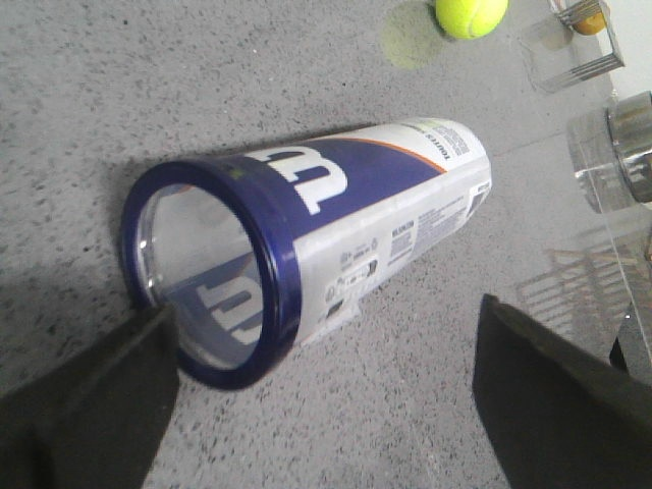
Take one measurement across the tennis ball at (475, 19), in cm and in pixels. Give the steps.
Real span ≈ 5.9 cm
Opposite edges: (437, 19), (501, 19)
Span in pixels = 501 − 437 = 64 px
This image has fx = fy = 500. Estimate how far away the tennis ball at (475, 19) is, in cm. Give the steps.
Distance from the camera = focal length × real span / span in pixels = 500 × 5.9 / 64 = 46.1 cm
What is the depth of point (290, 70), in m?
0.294
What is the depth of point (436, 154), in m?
0.254
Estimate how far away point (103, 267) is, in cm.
18.2
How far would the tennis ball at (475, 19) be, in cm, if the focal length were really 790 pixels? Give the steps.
Distance from the camera = focal length × real span / span in pixels = 790 × 5.9 / 64 = 72.8 cm
